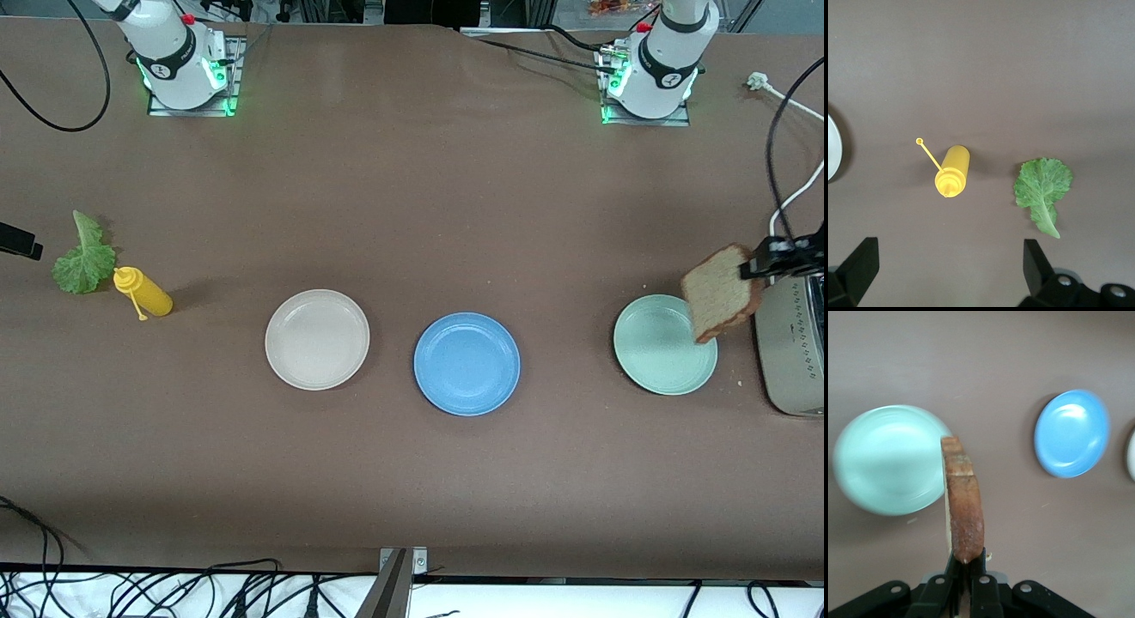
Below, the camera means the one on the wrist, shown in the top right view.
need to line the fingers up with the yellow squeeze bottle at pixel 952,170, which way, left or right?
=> Left.
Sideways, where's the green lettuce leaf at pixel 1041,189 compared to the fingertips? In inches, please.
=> 6.2 in to the right.
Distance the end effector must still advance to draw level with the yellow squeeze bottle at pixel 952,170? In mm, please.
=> 210 mm.
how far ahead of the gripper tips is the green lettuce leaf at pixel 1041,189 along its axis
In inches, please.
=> 12.9 in.
